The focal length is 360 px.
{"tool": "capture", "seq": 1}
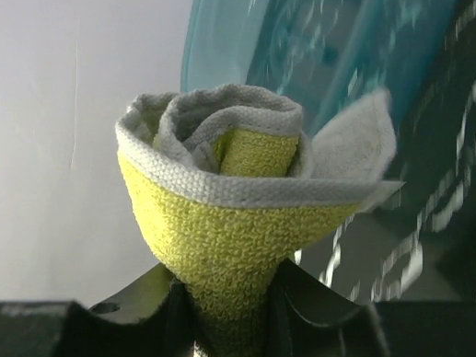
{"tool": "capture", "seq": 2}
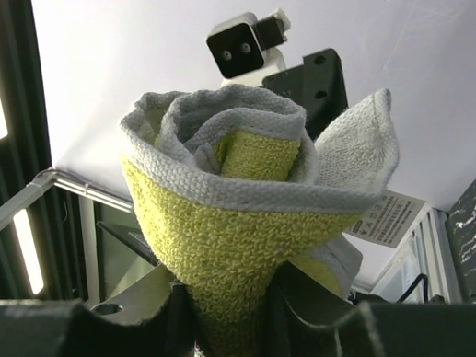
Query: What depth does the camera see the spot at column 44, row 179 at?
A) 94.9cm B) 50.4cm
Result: A)
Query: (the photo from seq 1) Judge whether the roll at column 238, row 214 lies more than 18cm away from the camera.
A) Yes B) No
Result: B)
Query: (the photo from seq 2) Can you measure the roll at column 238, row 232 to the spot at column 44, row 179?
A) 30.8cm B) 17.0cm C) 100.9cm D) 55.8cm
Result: C)
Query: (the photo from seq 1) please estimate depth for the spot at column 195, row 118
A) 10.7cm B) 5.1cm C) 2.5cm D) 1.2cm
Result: A)
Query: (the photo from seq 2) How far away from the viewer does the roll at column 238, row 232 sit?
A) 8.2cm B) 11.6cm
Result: A)
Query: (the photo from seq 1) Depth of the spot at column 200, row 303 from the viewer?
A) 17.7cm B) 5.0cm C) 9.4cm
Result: C)
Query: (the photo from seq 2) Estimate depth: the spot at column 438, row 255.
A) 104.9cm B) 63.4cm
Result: B)
